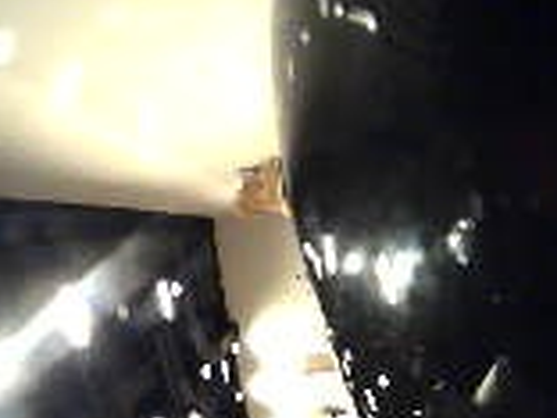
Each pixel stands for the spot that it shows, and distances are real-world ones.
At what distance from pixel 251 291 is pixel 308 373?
212.9 centimetres

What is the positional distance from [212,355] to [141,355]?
1981mm

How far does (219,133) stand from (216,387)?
4.931m

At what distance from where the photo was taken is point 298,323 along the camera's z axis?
520.7 centimetres

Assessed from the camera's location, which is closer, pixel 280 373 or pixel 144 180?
pixel 144 180

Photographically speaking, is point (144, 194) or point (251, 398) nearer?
point (144, 194)

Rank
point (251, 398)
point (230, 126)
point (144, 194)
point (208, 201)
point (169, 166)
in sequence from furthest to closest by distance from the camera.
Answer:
point (251, 398)
point (208, 201)
point (144, 194)
point (169, 166)
point (230, 126)

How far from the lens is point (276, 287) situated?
5.522 meters

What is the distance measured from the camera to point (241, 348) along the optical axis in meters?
5.505

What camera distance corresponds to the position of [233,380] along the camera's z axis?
5253 millimetres

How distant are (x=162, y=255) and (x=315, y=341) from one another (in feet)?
11.019

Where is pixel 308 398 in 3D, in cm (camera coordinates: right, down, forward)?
(56.9, 392.5, 476.4)

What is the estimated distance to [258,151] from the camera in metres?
2.302

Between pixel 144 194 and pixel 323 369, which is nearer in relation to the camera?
pixel 144 194

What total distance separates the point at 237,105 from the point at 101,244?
275.7cm

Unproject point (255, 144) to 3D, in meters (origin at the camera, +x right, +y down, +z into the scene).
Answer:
(-0.185, -0.508, 2.165)

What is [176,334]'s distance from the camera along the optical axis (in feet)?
13.539

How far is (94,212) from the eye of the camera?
124.87 inches

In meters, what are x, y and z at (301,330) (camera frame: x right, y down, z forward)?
(0.445, 2.454, 5.141)

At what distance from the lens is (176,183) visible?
2.954 metres

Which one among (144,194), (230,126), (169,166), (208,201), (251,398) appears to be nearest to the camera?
(230,126)

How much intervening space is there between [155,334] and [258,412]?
10.886ft

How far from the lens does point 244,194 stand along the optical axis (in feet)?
8.328
